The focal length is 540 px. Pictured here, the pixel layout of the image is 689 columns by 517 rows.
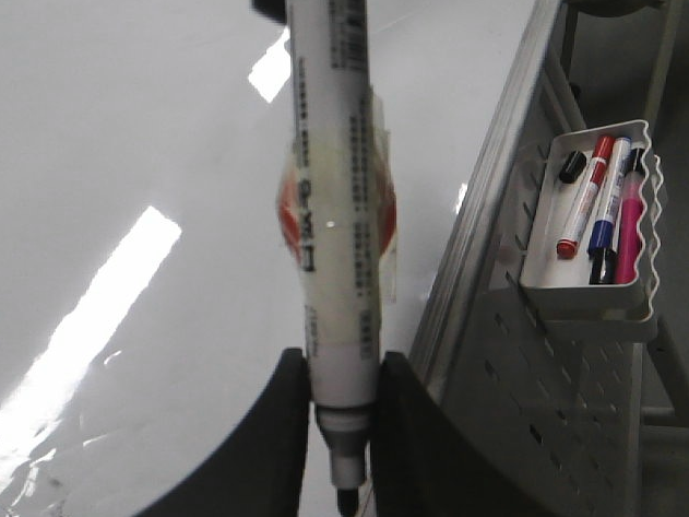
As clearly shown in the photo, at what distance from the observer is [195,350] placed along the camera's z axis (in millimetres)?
230

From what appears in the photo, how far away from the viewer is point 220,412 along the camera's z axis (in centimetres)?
21.9

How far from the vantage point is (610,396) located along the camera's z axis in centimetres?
58.0

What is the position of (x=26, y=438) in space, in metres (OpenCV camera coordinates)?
(-0.117, 0.066, 0.203)

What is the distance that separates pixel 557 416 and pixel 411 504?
44.0cm

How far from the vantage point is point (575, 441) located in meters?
0.49

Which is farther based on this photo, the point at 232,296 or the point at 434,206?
the point at 434,206

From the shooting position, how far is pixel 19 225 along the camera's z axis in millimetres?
249

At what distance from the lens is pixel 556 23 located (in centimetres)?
41.5

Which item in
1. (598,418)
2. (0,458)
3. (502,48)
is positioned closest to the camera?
(0,458)

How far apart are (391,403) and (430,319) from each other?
16.5cm

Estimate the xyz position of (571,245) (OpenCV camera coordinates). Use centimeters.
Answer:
(19.4, -1.1, 46.2)

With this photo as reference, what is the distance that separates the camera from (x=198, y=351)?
0.755 feet

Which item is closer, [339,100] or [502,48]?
[339,100]

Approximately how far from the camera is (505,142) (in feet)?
1.06

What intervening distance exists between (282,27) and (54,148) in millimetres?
168

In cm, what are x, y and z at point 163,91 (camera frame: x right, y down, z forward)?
(-10.5, -9.7, 31.0)

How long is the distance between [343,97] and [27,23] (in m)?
0.31

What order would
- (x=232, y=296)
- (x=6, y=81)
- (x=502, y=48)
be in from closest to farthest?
(x=232, y=296), (x=6, y=81), (x=502, y=48)

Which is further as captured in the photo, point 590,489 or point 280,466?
point 590,489

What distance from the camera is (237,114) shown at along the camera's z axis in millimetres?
309

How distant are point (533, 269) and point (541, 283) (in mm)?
15

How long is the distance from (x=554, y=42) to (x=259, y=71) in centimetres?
24.3
